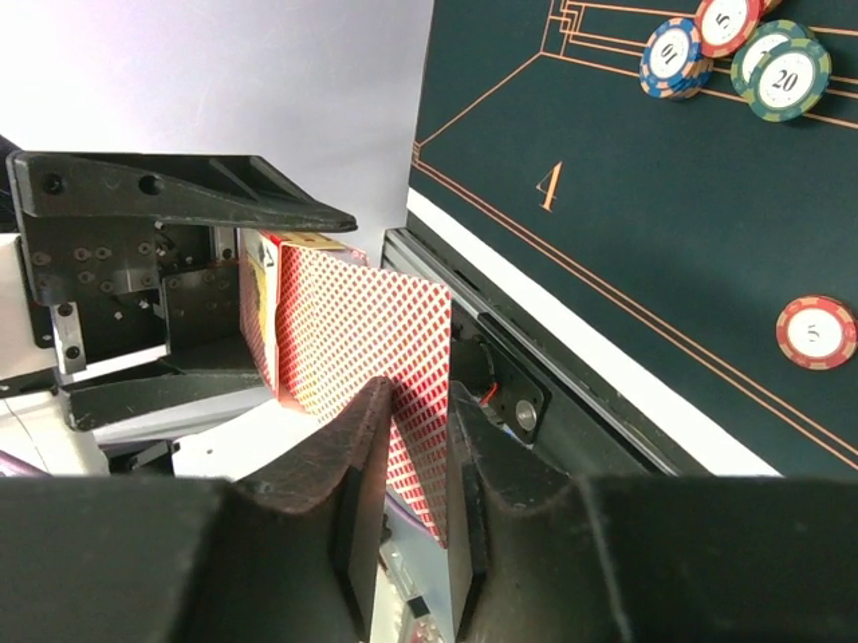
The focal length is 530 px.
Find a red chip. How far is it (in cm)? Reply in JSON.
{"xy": [818, 331], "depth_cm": 28.4}
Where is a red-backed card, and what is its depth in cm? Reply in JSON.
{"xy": [331, 322], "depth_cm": 17.5}
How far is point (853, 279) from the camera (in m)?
0.273
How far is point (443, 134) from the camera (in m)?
0.620
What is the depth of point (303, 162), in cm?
67.2
